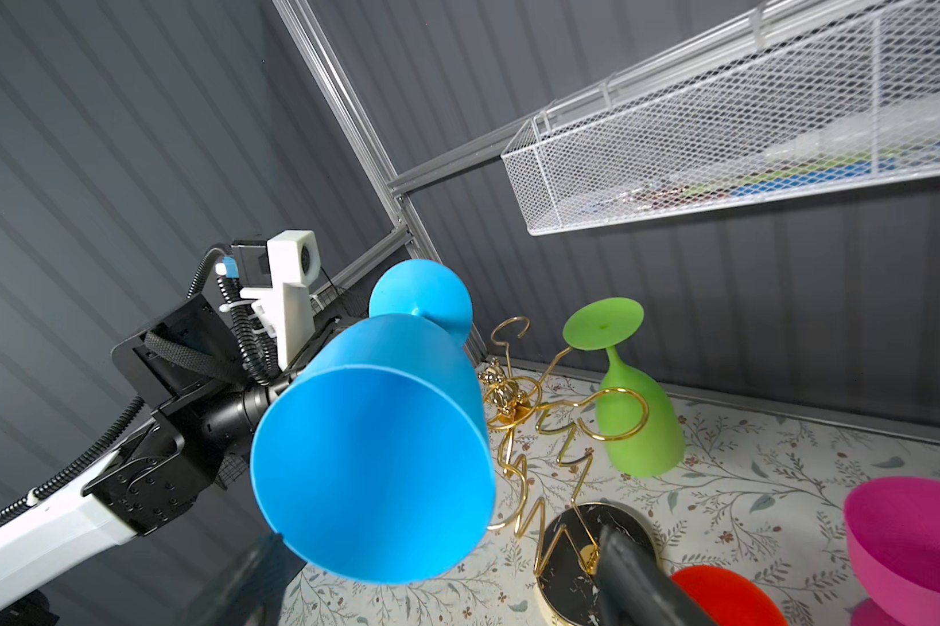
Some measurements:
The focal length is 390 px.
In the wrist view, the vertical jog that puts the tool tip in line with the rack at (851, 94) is 11 cm up.
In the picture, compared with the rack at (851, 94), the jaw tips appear lower.
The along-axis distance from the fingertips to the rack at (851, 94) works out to 27 cm.
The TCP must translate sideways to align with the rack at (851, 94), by 31 cm to the right.
